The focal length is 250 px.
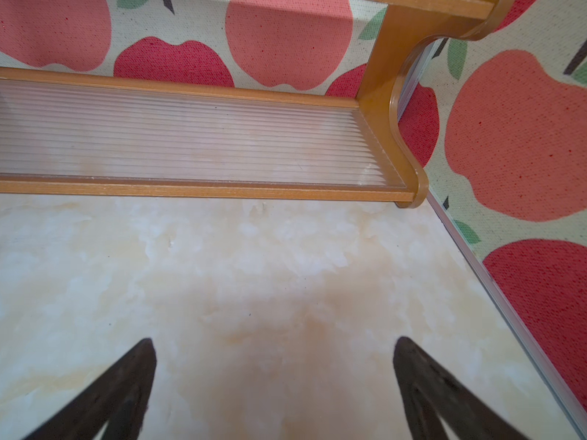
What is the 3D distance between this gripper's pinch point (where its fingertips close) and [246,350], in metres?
0.08

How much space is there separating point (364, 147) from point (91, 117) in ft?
1.09

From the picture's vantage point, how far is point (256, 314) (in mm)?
176

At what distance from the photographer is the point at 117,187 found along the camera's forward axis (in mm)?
200

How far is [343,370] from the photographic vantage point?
167 millimetres

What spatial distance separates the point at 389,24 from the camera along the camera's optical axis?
0.937 ft

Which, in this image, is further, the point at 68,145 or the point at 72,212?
the point at 68,145

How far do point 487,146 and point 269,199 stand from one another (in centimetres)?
27.0

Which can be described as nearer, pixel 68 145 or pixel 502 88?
pixel 68 145

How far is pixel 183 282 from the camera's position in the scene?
178 mm

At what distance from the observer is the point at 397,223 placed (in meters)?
0.27

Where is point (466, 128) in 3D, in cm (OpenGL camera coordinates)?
(22.1, 11.0, -33.7)

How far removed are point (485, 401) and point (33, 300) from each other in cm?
30.4

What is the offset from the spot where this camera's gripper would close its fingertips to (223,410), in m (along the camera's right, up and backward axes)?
(-0.032, -0.053, -0.043)

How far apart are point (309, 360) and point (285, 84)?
1.244ft

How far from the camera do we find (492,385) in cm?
18.4

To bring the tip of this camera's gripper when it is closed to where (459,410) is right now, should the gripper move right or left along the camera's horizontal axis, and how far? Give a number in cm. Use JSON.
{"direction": "right", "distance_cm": 4.9}

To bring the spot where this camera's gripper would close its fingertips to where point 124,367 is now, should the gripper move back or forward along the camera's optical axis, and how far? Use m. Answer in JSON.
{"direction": "back", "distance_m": 0.019}

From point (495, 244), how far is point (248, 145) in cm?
30.7

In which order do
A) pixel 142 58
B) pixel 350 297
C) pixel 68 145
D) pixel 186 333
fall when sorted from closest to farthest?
1. pixel 186 333
2. pixel 350 297
3. pixel 68 145
4. pixel 142 58

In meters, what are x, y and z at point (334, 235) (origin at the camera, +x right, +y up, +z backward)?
(0.038, -0.013, -0.237)

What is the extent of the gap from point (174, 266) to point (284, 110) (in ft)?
0.85

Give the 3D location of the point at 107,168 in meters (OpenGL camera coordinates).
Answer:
(-0.184, 0.048, -0.227)

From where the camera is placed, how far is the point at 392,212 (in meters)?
0.27

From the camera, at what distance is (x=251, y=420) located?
0.459ft

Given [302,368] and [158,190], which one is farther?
[158,190]

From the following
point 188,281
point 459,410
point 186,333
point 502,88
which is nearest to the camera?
point 459,410
